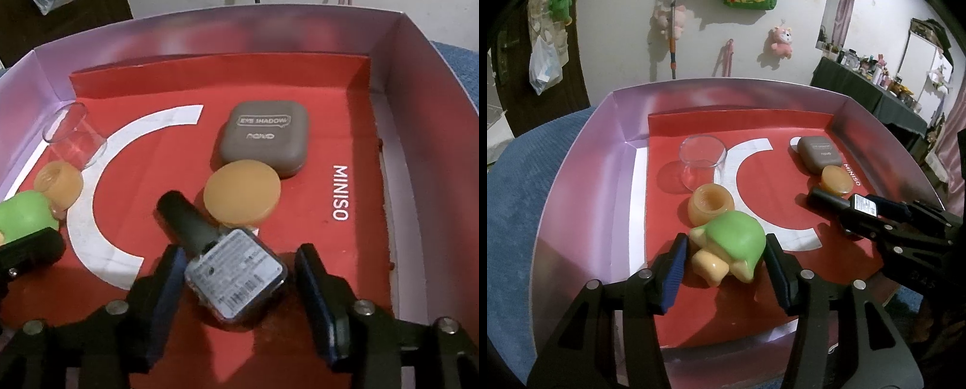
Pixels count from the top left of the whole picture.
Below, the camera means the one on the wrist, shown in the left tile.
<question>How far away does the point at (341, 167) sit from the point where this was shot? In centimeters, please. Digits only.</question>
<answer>15.7</answer>
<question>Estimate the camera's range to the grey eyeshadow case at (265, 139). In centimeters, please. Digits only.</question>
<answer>15.5</answer>
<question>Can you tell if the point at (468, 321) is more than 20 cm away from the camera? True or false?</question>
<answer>false</answer>
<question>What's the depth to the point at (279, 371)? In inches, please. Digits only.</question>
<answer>4.1</answer>
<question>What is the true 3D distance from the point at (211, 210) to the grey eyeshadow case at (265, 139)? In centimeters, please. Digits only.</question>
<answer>4.9</answer>
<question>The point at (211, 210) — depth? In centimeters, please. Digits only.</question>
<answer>13.7</answer>
